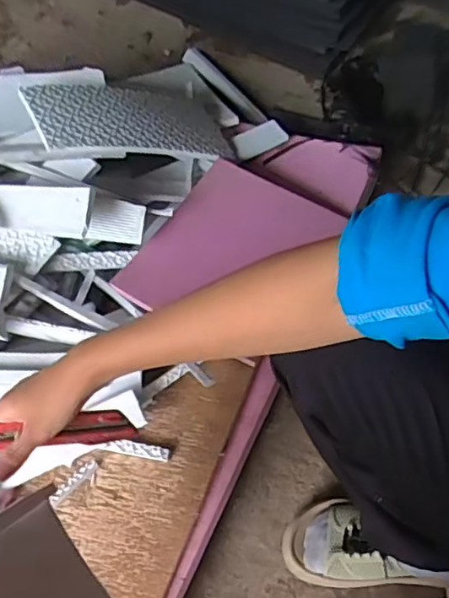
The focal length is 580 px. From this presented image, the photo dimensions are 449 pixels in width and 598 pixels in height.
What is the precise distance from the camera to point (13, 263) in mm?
778

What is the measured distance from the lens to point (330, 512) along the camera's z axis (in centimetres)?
66.9

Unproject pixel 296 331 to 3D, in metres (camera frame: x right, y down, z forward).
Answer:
(0.047, 0.022, 0.374)

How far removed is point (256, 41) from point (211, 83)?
13.4cm

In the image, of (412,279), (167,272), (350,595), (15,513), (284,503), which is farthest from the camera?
(167,272)

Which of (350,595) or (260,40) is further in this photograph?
(260,40)

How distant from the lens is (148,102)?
0.88m

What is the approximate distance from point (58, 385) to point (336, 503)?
402 mm

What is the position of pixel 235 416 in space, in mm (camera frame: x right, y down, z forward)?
(14, 147, 709)

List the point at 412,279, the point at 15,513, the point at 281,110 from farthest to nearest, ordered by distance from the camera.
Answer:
the point at 281,110
the point at 15,513
the point at 412,279

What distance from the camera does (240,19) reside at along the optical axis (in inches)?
46.42

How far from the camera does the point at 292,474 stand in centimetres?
73.7

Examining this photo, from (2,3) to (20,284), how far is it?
773mm

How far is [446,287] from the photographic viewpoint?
0.968ft

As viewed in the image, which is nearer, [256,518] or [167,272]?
[256,518]

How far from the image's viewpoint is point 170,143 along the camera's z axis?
0.86 metres

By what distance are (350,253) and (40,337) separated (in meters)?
0.51

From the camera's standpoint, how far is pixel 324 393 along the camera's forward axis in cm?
41.7

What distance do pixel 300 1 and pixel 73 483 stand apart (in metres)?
0.89

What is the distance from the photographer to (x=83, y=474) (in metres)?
0.69

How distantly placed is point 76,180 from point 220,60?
0.50 metres

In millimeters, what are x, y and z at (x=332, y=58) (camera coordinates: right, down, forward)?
(201, -427, 1153)

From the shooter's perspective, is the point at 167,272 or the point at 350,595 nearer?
the point at 350,595
